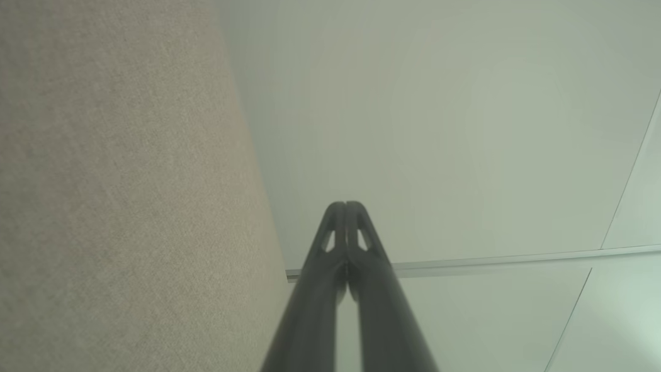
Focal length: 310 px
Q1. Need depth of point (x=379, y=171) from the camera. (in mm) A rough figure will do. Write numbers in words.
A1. eight hundred nineteen millimetres

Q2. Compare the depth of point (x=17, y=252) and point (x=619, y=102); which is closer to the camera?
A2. point (x=17, y=252)

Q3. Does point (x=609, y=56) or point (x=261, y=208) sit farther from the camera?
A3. point (x=609, y=56)

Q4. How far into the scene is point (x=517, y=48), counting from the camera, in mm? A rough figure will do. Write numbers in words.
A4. six hundred twenty-nine millimetres

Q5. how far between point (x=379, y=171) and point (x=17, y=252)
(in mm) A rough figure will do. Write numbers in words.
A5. seven hundred forty-one millimetres

